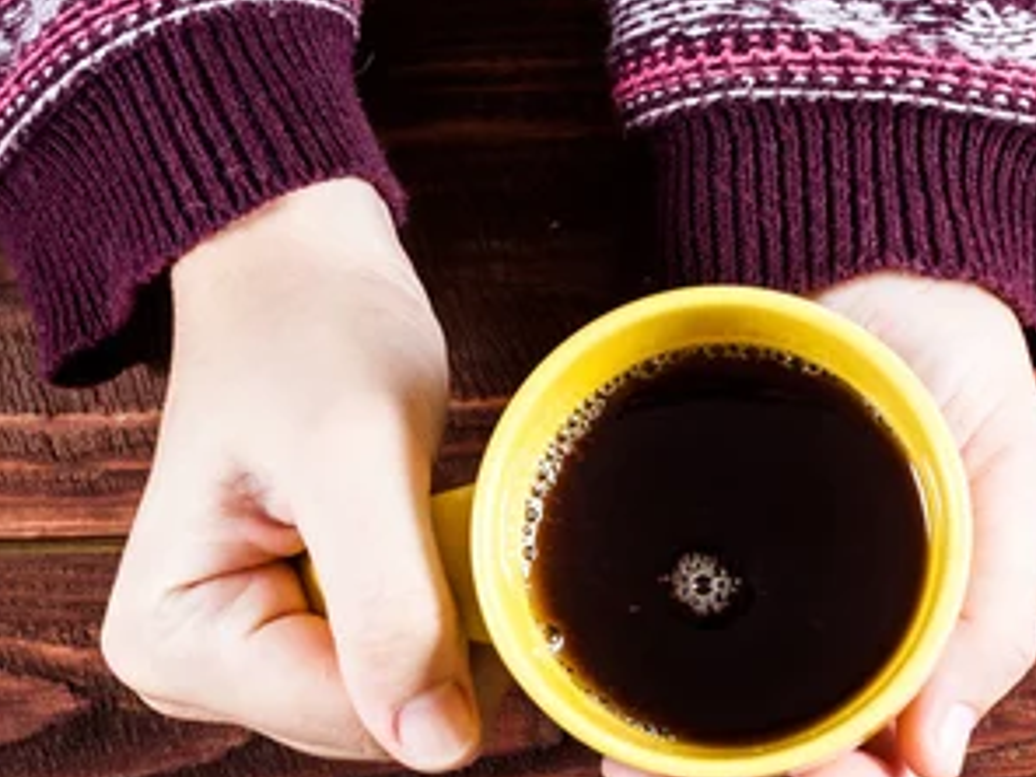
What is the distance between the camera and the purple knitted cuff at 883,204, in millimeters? 563 millimeters
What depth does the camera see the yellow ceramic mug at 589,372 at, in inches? 19.7 inches
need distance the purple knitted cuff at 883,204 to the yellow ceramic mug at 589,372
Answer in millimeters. 92 millimeters
